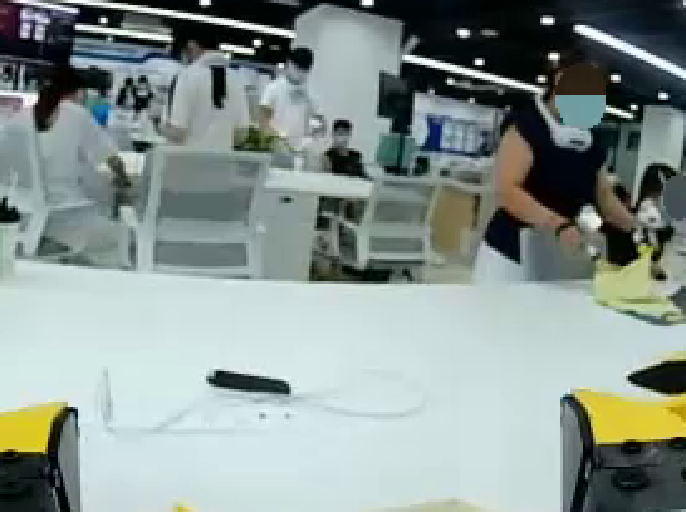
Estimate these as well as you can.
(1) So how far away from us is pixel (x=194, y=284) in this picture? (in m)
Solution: 1.14m.
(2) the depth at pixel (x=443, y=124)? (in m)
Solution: 5.75m.
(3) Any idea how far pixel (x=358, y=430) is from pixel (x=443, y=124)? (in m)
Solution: 5.45m.
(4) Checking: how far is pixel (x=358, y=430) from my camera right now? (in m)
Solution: 0.68m.
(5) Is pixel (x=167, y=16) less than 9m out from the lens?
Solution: Yep.
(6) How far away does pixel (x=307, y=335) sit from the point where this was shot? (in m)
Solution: 0.98m.
